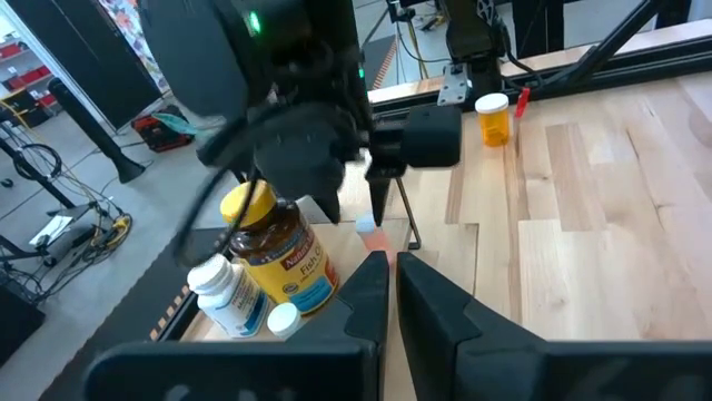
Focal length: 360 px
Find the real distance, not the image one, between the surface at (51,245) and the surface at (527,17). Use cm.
351 centimetres.
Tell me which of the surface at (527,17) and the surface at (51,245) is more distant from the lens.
The surface at (51,245).
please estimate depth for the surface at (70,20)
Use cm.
376 centimetres.
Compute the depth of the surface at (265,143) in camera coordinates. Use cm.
23 centimetres.
